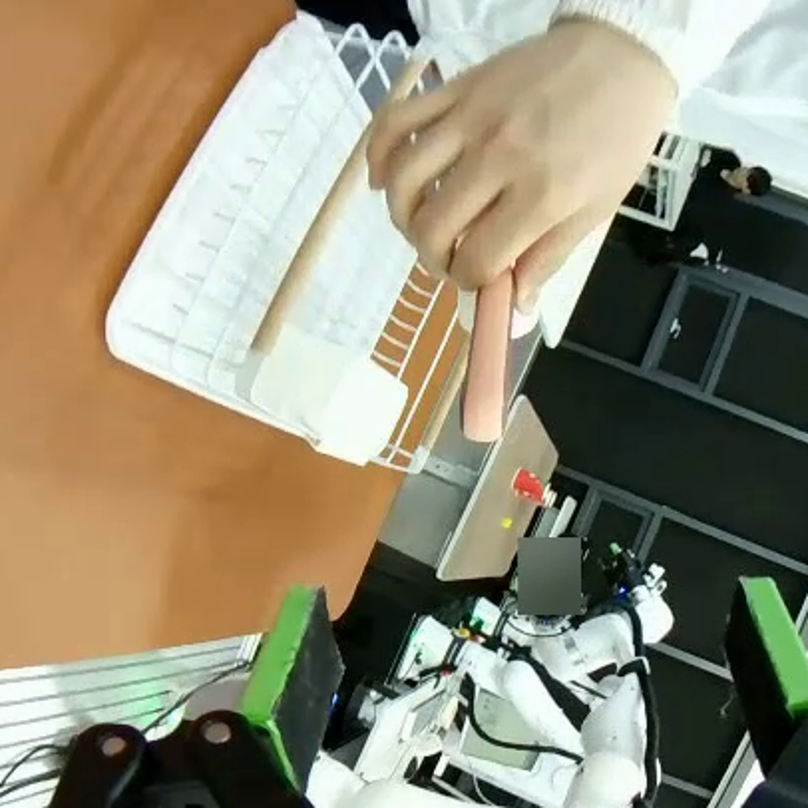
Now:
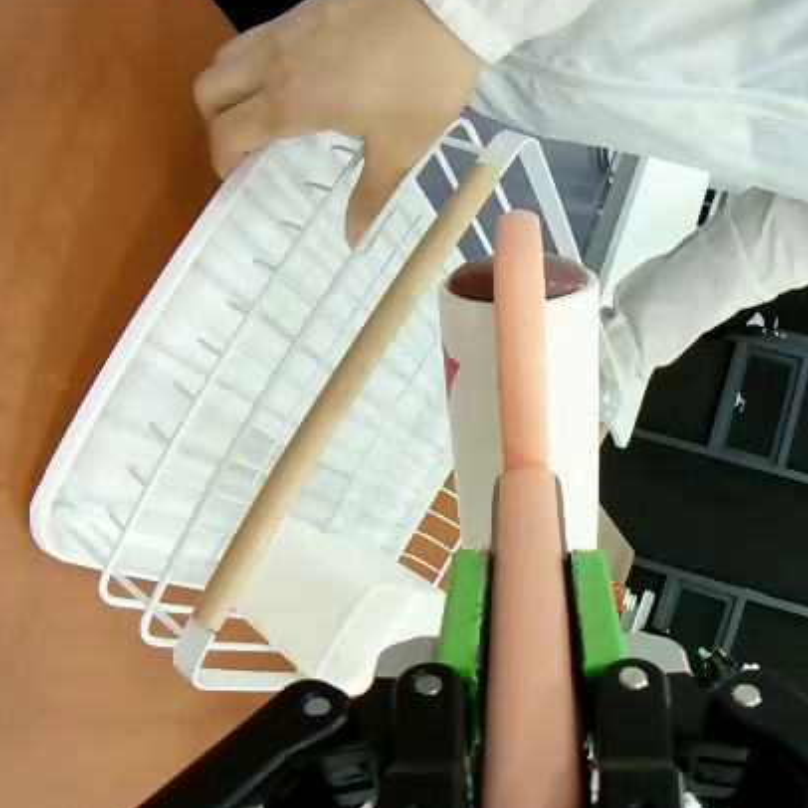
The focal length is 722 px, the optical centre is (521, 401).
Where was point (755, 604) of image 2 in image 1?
[671, 521]
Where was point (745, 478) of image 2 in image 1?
[673, 401]
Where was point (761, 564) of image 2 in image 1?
[680, 484]
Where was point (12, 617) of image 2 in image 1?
[83, 395]
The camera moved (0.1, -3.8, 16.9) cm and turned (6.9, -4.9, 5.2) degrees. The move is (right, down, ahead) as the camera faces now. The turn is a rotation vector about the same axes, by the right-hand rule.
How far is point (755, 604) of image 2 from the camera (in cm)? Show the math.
Same point in image 1: (671, 521)
Lens distortion: too large to triangulate
Estimated depth ≈ 453.0 cm
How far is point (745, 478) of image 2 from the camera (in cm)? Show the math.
Same point in image 1: (673, 401)
Lens distortion: small
Without the rotation = (673, 401) rotated by (-6.9, 4.9, -5.2) degrees = (743, 472)
Parallax in y = 472 − 478 = -6 px, too small to triangulate
Estimated depth ≈ 479.8 cm
